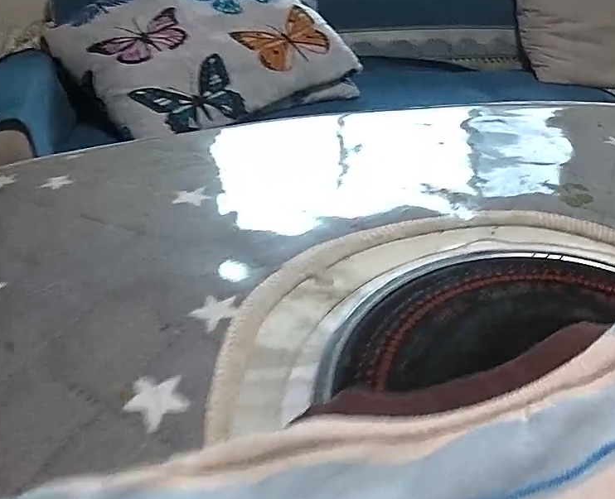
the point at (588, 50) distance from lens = 176.5 cm
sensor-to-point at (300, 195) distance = 37.8 cm
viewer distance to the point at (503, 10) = 182.1 cm
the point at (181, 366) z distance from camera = 25.1 cm
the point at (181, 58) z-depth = 132.4 cm
